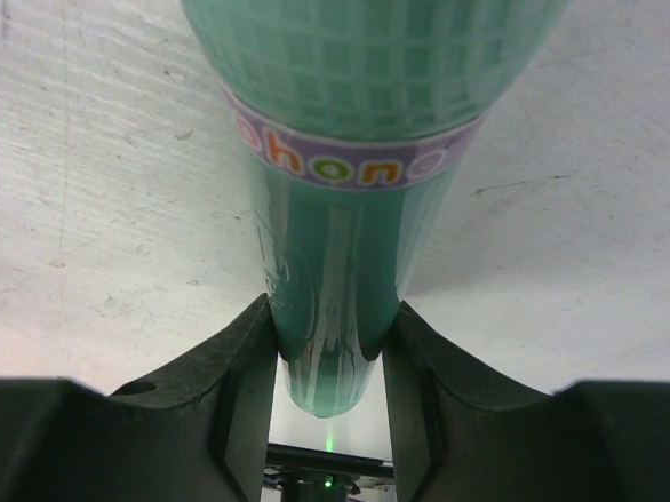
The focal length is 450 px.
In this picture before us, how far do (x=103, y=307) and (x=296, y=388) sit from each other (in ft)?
0.266

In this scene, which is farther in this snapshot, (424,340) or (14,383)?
(424,340)

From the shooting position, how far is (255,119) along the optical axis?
2.35 inches

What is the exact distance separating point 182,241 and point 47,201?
0.036m

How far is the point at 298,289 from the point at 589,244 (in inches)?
3.51

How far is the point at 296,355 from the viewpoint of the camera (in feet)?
0.404

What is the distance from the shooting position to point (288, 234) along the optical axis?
0.257ft

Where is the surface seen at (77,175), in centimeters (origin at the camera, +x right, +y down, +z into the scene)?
(-6.3, -1.9, 11.0)

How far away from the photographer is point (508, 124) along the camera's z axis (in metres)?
0.094

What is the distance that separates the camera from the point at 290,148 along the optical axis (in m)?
0.061

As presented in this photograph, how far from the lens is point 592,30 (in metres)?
0.076

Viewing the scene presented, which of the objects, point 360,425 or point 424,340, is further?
point 360,425

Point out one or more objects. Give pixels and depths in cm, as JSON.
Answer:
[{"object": "mint-green microphone", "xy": [353, 144], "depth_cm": 5.8}]

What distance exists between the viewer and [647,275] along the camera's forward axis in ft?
0.463

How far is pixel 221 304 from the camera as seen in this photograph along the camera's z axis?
6.49 inches

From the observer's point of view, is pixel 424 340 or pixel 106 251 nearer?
pixel 424 340

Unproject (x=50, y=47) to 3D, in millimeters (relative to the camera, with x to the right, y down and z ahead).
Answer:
(-52, -37, 82)

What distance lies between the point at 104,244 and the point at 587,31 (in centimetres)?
13.2
